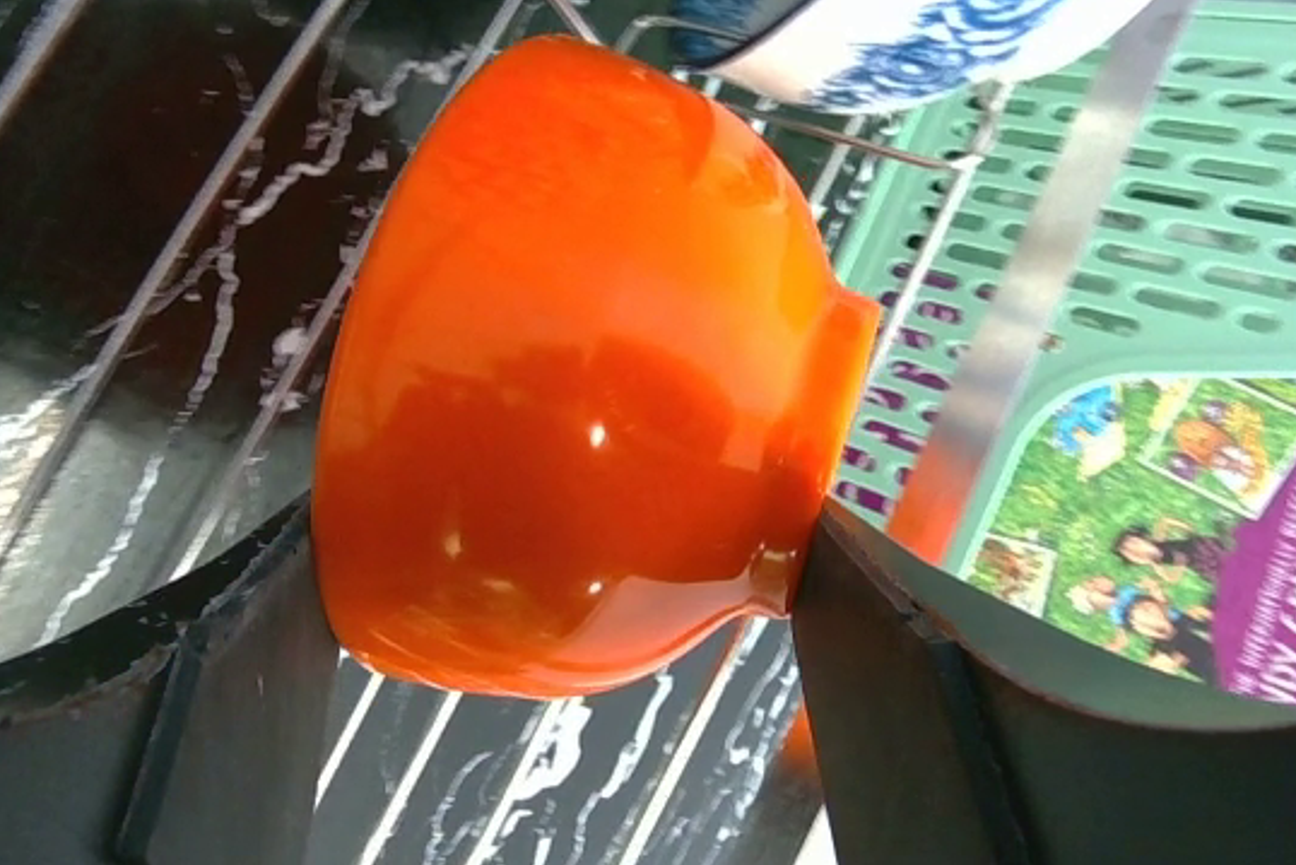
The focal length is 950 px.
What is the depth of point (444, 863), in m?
0.298
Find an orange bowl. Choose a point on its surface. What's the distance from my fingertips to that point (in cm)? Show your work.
Where the fingertips would meet: at (569, 507), depth: about 14.9 cm
Orange bowl: at (605, 348), depth: about 11.0 cm
Forward = object depth - fingertip depth = 11.0 - 14.9 = -3.9 cm
Right of the fingertips: about 0.5 cm
Down from the fingertips: about -2.3 cm
Straight-line distance = sqrt(forward^2 + right^2 + down^2) = sqrt((-3.9)^2 + 0.5^2 + (-2.3)^2) = 4.6 cm
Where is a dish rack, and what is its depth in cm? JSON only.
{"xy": [574, 6], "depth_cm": 22.6}
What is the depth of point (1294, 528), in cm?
30.8
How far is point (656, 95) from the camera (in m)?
0.122
